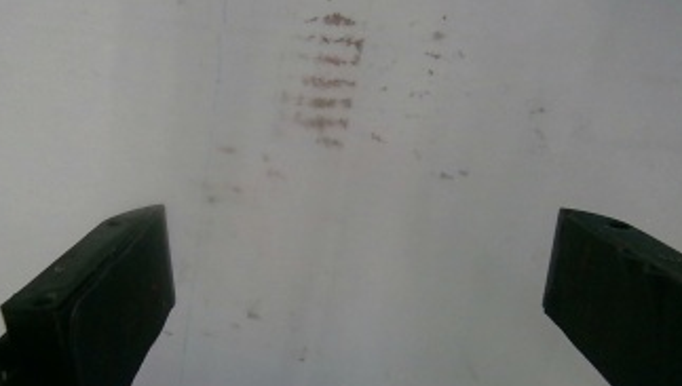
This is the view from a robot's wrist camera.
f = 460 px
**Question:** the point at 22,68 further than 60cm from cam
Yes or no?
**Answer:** no

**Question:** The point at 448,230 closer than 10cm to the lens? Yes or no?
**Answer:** no

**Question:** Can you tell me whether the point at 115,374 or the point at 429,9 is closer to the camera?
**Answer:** The point at 115,374, I think.

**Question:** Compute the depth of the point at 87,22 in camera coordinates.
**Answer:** That's 25.2cm.

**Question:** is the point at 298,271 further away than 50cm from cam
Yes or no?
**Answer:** no

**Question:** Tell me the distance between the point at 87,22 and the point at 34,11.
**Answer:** Roughly 3.3cm.

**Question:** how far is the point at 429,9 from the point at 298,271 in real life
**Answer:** About 16.5cm apart.

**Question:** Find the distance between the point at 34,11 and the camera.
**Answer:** The camera is 25.2cm from the point at 34,11.

